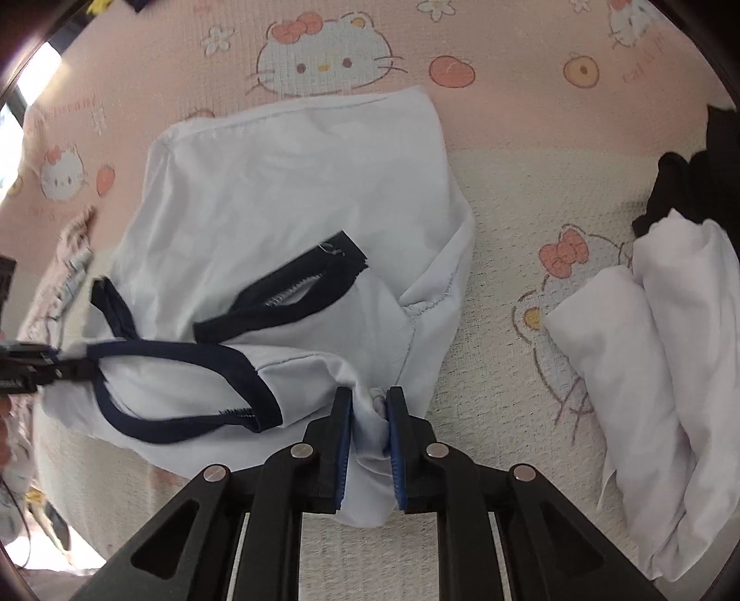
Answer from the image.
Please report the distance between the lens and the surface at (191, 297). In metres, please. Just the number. 0.172
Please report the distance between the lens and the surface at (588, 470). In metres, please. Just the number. 0.114
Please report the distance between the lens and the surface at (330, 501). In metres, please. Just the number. 0.063
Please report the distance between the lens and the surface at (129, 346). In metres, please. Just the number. 0.146
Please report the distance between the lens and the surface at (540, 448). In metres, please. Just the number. 0.125
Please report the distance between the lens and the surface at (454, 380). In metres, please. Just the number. 0.149
